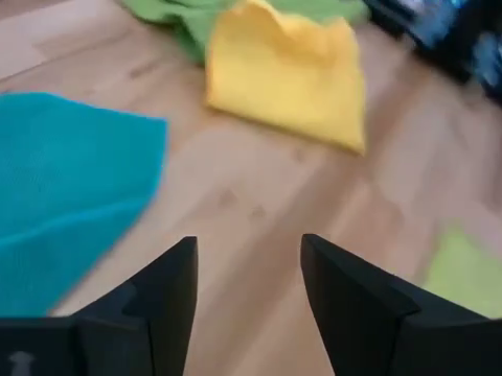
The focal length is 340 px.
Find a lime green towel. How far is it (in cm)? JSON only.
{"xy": [470, 278], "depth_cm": 27.4}
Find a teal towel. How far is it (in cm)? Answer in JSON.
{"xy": [19, 172], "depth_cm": 21.5}
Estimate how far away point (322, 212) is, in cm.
27.3
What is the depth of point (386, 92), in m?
0.41
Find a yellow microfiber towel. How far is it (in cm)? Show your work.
Pixel: (283, 72)
Endpoints: (210, 42), (363, 89)
Size in the image = sqrt((363 - 210)^2 + (89 - 42)^2) = 160 px
Actual size ≈ 16.1 cm
Depth = focal length * actual size / size in the image = 340 * 16.1 / 160 = 34.2 cm
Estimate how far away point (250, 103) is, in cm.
30.2
